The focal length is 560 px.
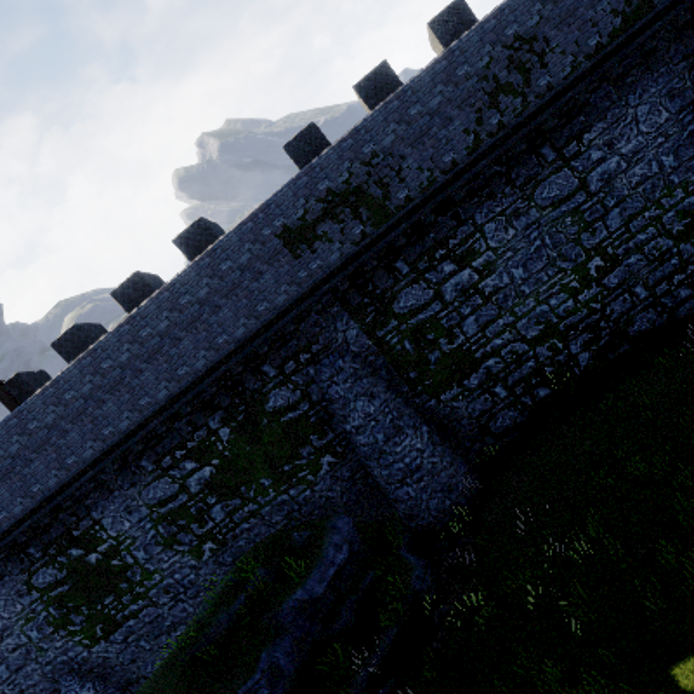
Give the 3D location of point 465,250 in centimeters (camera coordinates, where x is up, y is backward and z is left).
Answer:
(276, -1556, -339)

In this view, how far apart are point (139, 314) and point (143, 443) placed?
13.8 ft

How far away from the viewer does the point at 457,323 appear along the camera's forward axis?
642 inches

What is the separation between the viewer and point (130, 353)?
1586cm

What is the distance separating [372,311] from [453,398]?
3765 mm

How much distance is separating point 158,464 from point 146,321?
15.8 feet

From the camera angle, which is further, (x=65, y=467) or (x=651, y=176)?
(x=65, y=467)

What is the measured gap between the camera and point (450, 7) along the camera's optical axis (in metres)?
16.7

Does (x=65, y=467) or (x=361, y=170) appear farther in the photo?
(x=65, y=467)

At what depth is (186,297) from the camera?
50.3 feet

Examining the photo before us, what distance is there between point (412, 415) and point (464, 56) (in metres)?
9.81

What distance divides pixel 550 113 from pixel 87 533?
61.4 feet

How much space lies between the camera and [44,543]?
726 inches

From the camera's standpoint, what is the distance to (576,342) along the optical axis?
16.6 meters

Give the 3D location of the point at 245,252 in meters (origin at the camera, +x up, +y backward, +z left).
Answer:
(2.59, -14.95, 2.73)

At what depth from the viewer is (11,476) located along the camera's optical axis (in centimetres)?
1711

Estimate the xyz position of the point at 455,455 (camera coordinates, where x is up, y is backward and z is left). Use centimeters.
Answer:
(-320, -1678, -326)

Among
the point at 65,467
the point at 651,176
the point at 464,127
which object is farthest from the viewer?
the point at 65,467

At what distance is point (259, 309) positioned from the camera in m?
15.5

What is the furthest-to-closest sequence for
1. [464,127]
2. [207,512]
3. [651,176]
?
[207,512]
[651,176]
[464,127]

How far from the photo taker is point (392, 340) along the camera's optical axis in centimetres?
1644

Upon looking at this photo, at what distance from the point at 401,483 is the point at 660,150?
1171 cm

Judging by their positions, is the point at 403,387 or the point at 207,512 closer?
the point at 403,387
